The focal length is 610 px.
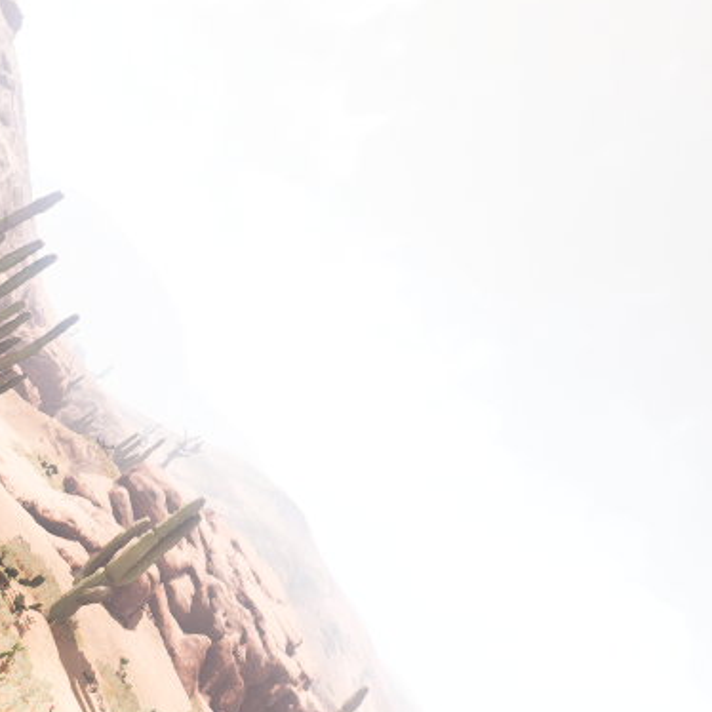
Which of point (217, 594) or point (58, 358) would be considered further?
point (58, 358)

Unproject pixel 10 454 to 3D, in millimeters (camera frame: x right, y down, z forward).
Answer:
(-11543, 3083, 19895)

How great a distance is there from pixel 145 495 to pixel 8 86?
45.4m

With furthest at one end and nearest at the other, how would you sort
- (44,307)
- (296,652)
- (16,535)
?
(44,307), (296,652), (16,535)

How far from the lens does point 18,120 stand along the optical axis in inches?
2129

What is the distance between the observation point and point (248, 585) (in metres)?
26.5

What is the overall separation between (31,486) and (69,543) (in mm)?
1940

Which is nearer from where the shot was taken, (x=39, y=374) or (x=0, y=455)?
(x=0, y=455)

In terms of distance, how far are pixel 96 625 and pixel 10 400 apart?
44.0 feet

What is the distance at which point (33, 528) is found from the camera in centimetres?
1586

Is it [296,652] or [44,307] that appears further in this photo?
[44,307]

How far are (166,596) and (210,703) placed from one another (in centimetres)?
364

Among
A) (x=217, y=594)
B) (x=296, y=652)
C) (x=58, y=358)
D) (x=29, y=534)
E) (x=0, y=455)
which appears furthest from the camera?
(x=58, y=358)

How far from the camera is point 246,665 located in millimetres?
23645

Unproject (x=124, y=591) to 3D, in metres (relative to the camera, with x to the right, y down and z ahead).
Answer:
(-6.92, 6.66, 18.55)

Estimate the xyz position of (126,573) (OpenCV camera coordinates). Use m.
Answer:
(-4.72, 4.24, 12.72)

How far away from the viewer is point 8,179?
4582 centimetres

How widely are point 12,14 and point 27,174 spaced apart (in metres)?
20.0

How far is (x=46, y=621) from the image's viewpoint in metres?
11.8

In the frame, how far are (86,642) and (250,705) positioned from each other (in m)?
12.2

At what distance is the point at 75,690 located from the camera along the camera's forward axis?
438 inches

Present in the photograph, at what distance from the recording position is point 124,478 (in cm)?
2613

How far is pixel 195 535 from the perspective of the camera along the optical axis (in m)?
26.3
